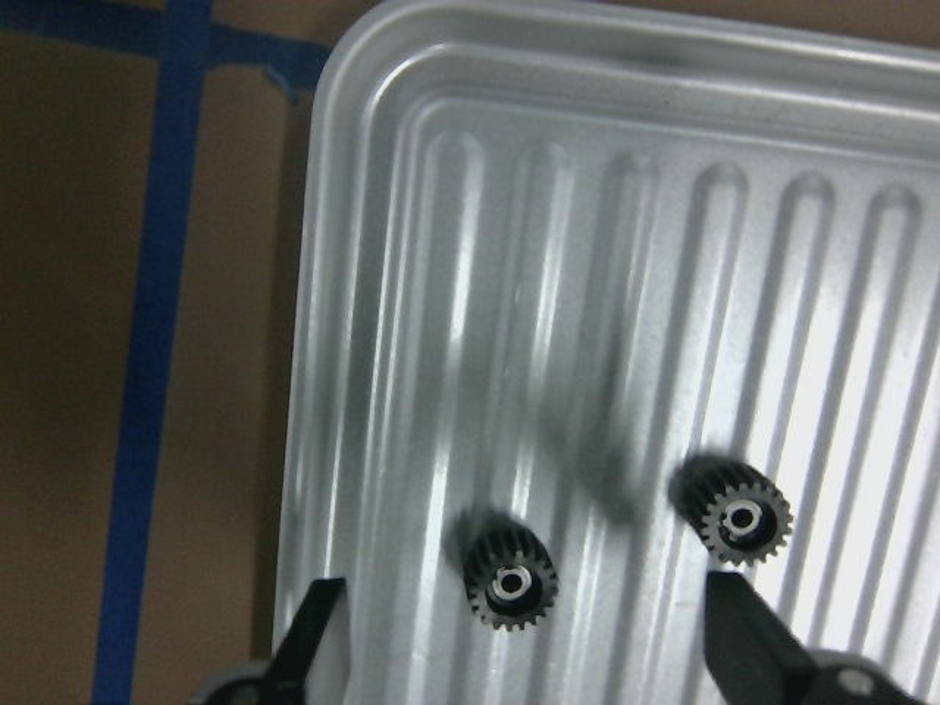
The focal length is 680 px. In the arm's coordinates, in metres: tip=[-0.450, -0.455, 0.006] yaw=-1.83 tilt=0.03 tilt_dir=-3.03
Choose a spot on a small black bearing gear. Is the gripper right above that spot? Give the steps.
Small black bearing gear: pixel (510, 579)
Where the gripper would land: (524, 603)
Error right in the image: about -0.003 m
Error up in the image: about 0.004 m
Image right, in the arm's axes = (cos(yaw), sin(yaw)) = (cos(-1.83), sin(-1.83)) = (-0.256, -0.967)
Image up, in the arm's axes = (-sin(yaw), cos(yaw)) = (0.967, -0.256)
Move = error right * image right + error up * image up = -0.003 * (-0.256, -0.967) + 0.004 * (0.967, -0.256) = (0.005, 0.002) m
Target = tip + move = (-0.450, -0.455) + (0.005, 0.002) = (-0.445, -0.453) m
Distance to move = sqrt(0.005^2 + 0.002^2) = 0.005 m
Lined up (within 0.02 m)? 0.005 < 0.02, so yes
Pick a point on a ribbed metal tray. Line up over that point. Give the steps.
Ribbed metal tray: pixel (614, 243)
Where the gripper would land: (524, 603)
Error right in the image: about 0.022 m
Error up in the image: about 0.084 m
Image right, in the arm's axes = (cos(yaw), sin(yaw)) = (cos(-1.83), sin(-1.83)) = (-0.256, -0.967)
Image up, in the arm's axes = (-sin(yaw), cos(yaw)) = (0.967, -0.256)
Move = error right * image right + error up * image up = 0.022 * (-0.256, -0.967) + 0.084 * (0.967, -0.256) = (0.076, -0.043) m
Target = tip + move = (-0.450, -0.455) + (0.076, -0.043) = (-0.374, -0.498) m
Distance to move = sqrt(0.076^2 + (-0.043)^2) = 0.087 m
Lined up before the move (within 0.02 m)? 0.087 >= 0.02, so no
